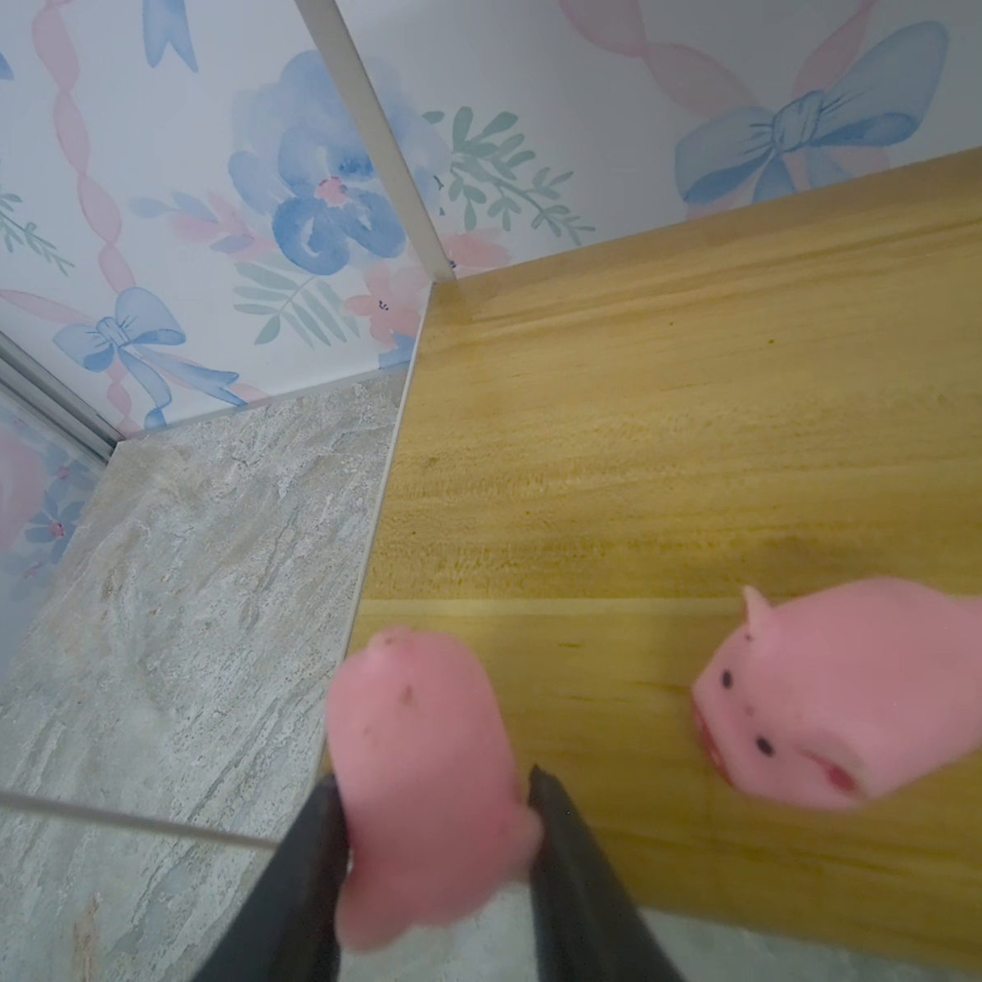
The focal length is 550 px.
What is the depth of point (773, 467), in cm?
13.8
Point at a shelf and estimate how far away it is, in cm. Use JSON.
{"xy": [756, 407], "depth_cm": 14.9}
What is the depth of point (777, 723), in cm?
9.0
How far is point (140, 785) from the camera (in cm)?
36.0
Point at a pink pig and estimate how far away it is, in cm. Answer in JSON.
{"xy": [416, 722], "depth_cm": 8.5}
